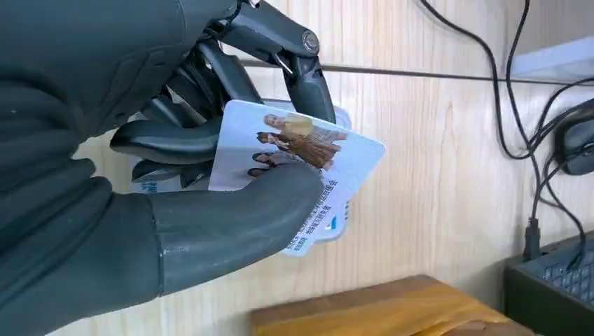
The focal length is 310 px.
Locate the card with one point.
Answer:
[301,150]

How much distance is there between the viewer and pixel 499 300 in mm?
351

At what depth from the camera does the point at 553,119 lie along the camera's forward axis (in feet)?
1.158

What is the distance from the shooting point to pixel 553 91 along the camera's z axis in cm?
35.8
